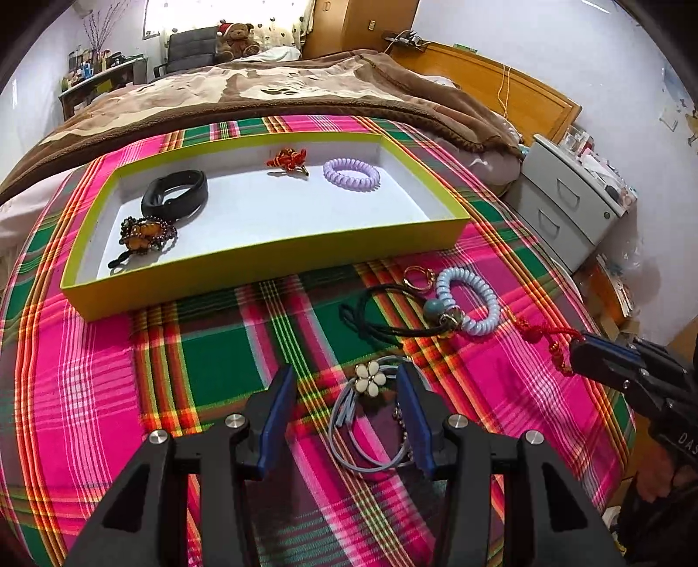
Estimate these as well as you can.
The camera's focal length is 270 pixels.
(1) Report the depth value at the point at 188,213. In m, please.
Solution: 0.170
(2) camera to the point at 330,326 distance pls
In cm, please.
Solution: 14.6
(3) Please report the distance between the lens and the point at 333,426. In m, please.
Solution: 0.113
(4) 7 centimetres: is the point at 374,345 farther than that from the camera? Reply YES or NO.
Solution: YES.
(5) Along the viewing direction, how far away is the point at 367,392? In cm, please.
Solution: 11.5
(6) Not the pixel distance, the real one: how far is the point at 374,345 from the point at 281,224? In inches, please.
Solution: 4.2
